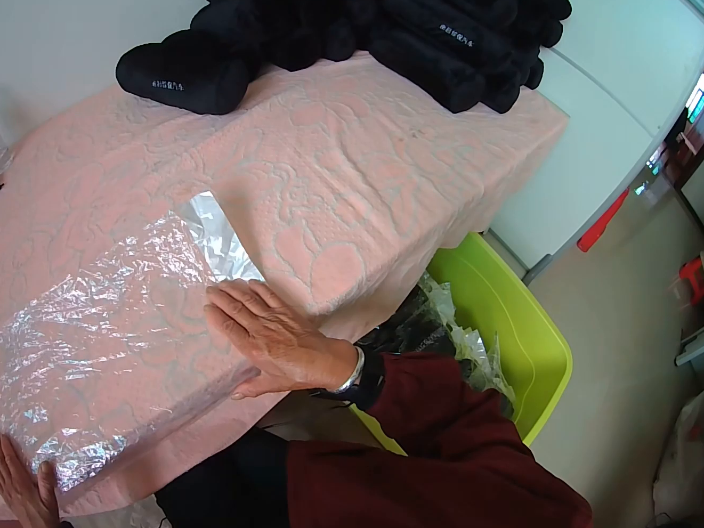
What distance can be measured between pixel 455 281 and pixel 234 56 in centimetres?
85.1

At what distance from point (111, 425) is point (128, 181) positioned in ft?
1.228

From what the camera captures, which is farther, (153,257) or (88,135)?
(88,135)

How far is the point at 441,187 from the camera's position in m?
0.525

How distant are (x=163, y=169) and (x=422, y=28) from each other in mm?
623

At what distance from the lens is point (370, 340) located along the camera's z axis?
2.509 feet

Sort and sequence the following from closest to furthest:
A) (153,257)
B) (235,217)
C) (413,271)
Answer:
(153,257) < (235,217) < (413,271)

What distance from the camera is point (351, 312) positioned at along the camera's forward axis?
525 millimetres

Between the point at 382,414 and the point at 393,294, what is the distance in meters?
0.264

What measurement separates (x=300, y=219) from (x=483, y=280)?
0.672 m

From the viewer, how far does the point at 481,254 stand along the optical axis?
870 millimetres

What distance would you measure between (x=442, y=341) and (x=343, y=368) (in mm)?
530

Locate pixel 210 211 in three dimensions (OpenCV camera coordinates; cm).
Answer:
(-17.2, -6.7, 37.4)

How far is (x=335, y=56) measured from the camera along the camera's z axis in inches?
27.78

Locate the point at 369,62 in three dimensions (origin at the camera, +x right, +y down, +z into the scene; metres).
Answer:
(0.063, -0.520, 0.733)

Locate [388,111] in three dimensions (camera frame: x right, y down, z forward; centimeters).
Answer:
(8.3, -30.9, 61.7)

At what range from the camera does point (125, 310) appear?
1.066 feet

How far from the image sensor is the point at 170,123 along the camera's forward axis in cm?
51.1

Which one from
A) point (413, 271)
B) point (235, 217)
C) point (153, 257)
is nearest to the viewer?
point (153, 257)

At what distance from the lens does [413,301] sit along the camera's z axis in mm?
839

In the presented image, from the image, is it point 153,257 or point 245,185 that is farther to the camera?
point 245,185

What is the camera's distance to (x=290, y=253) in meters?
0.413
